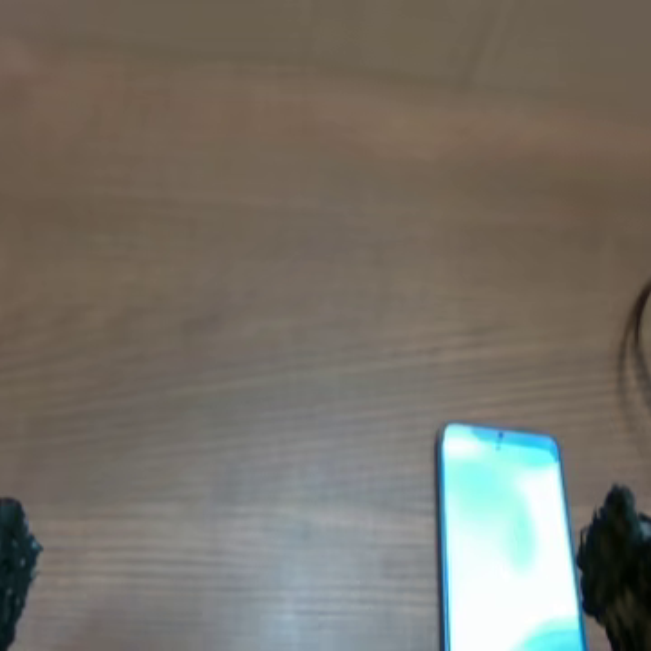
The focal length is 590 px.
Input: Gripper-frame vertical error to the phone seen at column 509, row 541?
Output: 17.7 cm down
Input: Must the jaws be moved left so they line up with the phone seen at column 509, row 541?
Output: no
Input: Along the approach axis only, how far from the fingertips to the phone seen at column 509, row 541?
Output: ~16.7 cm
